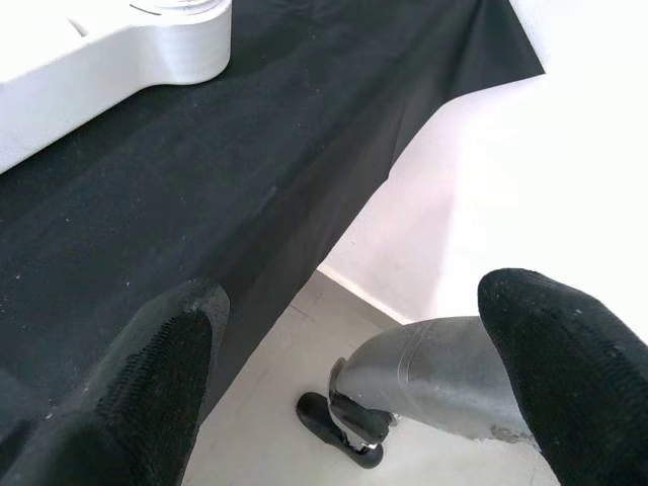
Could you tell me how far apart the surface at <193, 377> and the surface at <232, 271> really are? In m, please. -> Approximately 0.121 meters.
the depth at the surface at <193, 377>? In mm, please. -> Approximately 79 millimeters.
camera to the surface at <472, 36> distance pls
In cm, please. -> Approximately 41.2 centimeters.
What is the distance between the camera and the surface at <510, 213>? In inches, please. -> Approximately 23.0 inches.
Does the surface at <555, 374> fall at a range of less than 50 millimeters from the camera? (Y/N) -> N.
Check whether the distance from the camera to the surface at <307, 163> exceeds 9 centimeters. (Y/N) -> Y.
